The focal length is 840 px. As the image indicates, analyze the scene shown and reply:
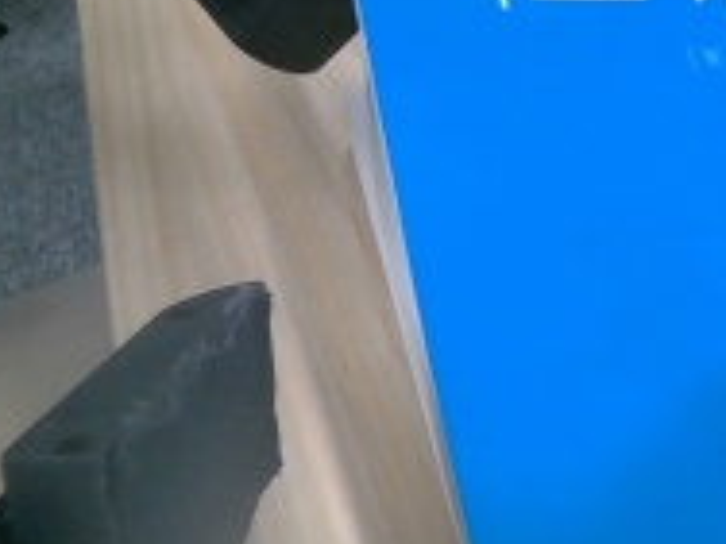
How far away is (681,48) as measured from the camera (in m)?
0.11

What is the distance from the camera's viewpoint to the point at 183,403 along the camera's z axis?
0.07 metres

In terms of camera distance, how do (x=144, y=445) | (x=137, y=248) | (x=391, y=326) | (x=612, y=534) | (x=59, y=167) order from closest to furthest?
1. (x=144, y=445)
2. (x=612, y=534)
3. (x=391, y=326)
4. (x=137, y=248)
5. (x=59, y=167)

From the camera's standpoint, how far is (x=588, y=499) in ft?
0.30

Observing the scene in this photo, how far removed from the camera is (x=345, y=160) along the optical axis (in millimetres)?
196

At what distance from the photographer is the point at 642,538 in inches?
3.55

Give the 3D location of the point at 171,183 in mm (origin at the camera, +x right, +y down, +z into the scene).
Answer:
(-42, -20, 202)

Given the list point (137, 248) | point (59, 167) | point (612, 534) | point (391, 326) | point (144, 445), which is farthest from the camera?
point (59, 167)

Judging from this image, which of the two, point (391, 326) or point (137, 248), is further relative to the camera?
point (137, 248)

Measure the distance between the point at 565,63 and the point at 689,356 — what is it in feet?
0.13

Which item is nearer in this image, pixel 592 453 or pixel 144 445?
pixel 144 445

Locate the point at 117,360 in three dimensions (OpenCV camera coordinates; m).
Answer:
(-0.021, 0.008, 0.079)

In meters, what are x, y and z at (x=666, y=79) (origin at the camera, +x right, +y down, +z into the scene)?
(0.041, -0.026, 0.109)

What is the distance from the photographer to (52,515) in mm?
66

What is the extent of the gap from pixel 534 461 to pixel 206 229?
0.12 meters

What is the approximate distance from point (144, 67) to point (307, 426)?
0.12m

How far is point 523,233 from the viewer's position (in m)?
0.10

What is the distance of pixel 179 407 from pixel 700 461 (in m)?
0.06

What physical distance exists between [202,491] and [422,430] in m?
0.08

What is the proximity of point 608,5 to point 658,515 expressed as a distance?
67 mm

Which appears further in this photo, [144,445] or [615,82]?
[615,82]

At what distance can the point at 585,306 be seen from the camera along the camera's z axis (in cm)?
9.8

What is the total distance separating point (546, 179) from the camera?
10.2 centimetres
